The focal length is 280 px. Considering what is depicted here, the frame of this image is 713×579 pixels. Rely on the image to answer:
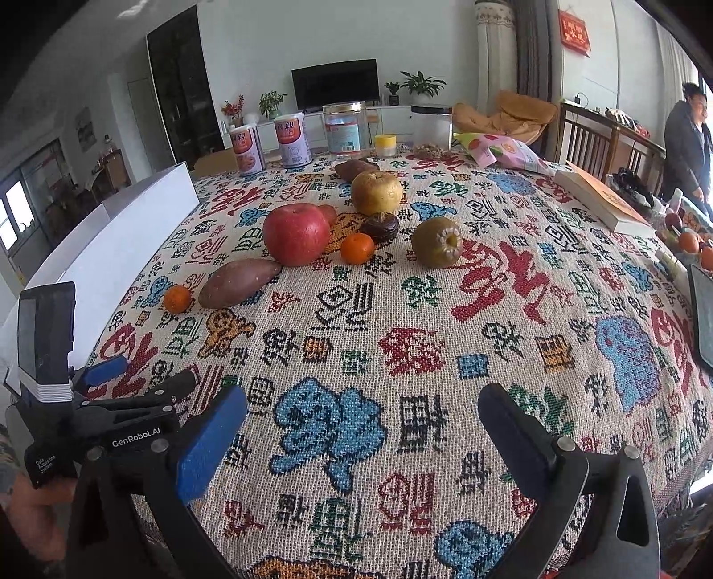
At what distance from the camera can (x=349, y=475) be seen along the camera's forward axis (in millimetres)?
137

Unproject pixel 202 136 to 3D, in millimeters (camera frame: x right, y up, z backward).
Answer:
(-1846, 1979, -2362)

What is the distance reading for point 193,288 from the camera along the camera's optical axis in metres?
0.27

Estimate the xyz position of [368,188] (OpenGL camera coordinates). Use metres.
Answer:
(0.009, 0.136, -0.296)

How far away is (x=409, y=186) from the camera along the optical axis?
0.40 metres

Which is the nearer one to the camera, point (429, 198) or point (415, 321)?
point (415, 321)

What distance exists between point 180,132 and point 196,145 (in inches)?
11.94

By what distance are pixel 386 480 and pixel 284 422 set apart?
7.5 cm

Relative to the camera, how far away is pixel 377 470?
5.43 inches

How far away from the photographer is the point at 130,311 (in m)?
0.26

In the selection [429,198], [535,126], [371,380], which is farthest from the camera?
[535,126]

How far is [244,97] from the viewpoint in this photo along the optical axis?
214.9cm

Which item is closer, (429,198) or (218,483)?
(218,483)

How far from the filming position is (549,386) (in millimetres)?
157

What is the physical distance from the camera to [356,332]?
210 millimetres

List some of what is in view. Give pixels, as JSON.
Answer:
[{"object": "book", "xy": [597, 200]}]

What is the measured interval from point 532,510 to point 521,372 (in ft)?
0.33

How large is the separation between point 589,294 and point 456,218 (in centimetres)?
18.6
